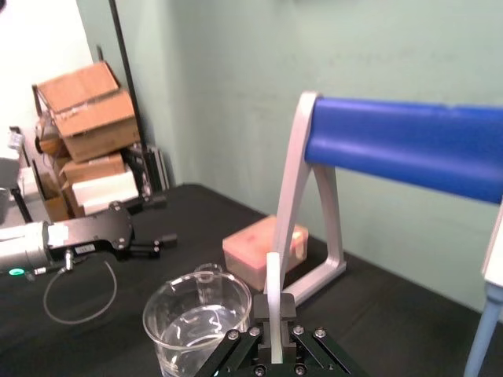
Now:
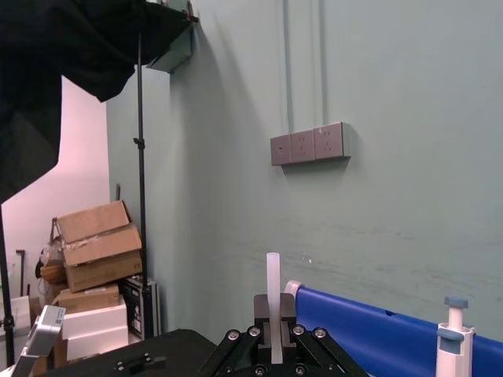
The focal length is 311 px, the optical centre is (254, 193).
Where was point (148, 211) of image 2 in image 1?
[137, 72]
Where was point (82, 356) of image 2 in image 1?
hidden
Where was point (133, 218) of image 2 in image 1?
[121, 82]
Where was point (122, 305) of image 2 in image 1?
[129, 172]
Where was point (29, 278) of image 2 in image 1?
[32, 154]
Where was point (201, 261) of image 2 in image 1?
[201, 120]
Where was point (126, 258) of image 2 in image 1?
[122, 126]
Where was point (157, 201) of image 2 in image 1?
[144, 58]
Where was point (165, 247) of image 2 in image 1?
[161, 111]
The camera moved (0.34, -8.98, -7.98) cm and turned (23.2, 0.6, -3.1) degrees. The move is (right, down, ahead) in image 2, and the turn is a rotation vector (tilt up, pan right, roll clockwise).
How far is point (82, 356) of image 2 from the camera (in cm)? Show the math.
In image 1: hidden, so can't triangulate
Depth ≈ 152.4 cm
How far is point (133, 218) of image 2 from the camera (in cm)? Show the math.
In image 1: (121, 82)
Lens distortion: small
Without the rotation = (121, 82) rotated by (-23.2, -0.6, 3.1) degrees = (128, 205)
Shift in y = 205 - 218 = -13 px
Pixels from centre = 205 - 193 = 12 px
Depth = (focal length · move down - pixels from centre · move ahead) / shift = (311 · (-8.98) - 12 · (-7.98)) / (-13) = (-2792.78 - (-95.76)) / (-13) = -2697.02 / (-13) = 207.5 cm
